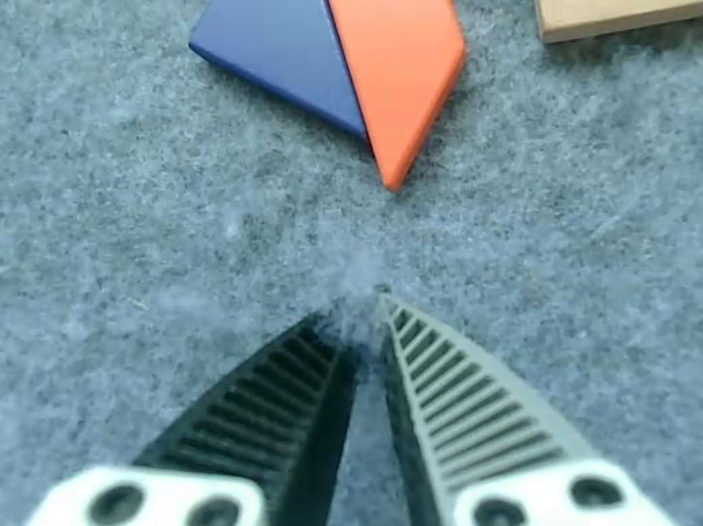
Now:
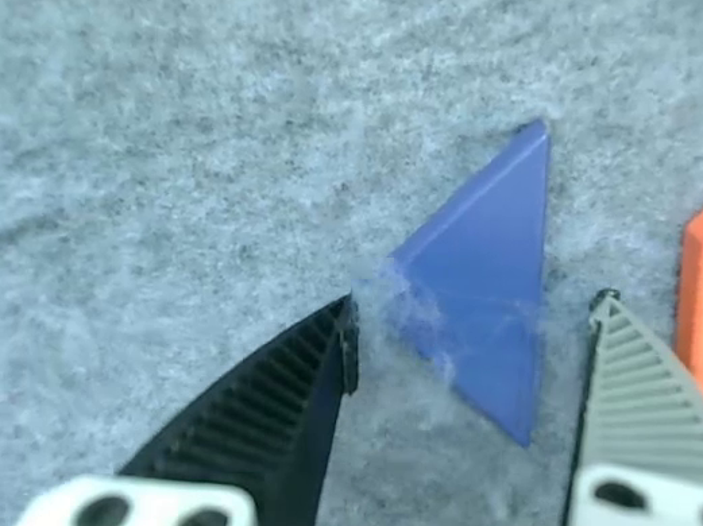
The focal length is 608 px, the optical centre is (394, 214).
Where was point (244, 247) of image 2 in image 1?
[56, 21]
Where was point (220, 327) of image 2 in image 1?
[30, 94]
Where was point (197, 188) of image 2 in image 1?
out of view
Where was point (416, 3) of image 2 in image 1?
out of view
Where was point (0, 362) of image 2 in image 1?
out of view
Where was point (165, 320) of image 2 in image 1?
out of view
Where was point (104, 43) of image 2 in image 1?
out of view
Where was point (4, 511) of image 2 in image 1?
out of view
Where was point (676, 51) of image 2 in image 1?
out of view
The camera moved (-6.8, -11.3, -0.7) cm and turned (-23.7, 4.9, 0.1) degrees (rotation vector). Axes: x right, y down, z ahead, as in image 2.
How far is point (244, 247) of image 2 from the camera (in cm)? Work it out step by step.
Match in image 1: (56, 21)
Lens distortion: small
Corrected for the turn = (56, 21) rotated by (23.7, -4.9, -0.1) degrees = (-126, -347)
Parallax in y = -347 - 247 = -594 px
Pixels from centre = -347 - 214 = -561 px
Depth = (focal length × move down - pixels from centre × move ahead) / parallax = (608 × (-11.3) - (-561) × (-0.7)) / (-594) = (-6870.4 - 392.7) / (-594) = -7263.1 / (-594) = 12.2 cm
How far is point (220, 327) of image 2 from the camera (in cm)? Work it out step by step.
Match in image 1: (30, 94)
Lens distortion: small
Corrected for the turn = (30, 94) rotated by (23.7, -4.9, -0.1) degrees = (-131, -229)
Parallax in y = -229 - 327 = -556 px
Pixels from centre = -229 - 214 = -443 px
Depth = (focal length × move down - pixels from centre × move ahead) / parallax = (608 × (-11.3) - (-443) × (-0.7)) / (-556) = (-6870.4 - 310.1) / (-556) = -7180.5 / (-556) = 12.9 cm
